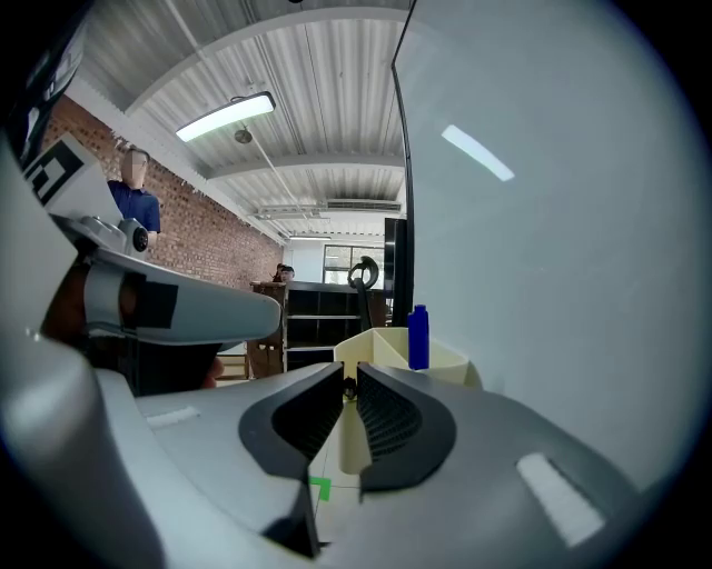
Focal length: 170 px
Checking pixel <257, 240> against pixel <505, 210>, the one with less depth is pixel <505, 210>.
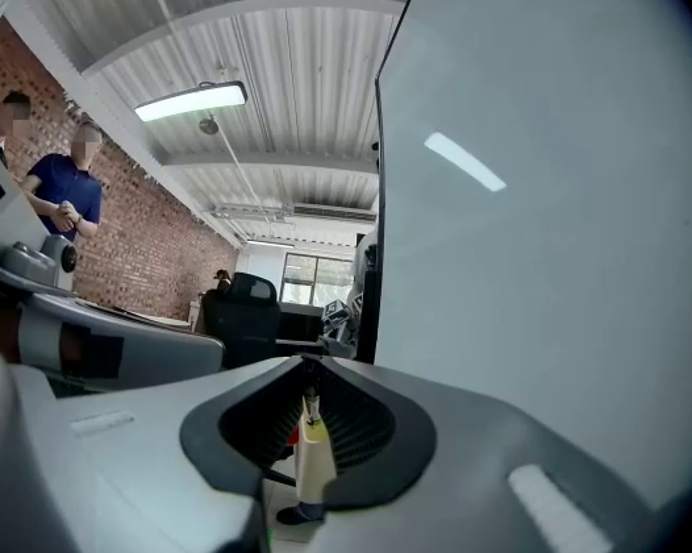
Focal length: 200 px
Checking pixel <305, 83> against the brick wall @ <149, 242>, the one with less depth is pixel <305, 83>.
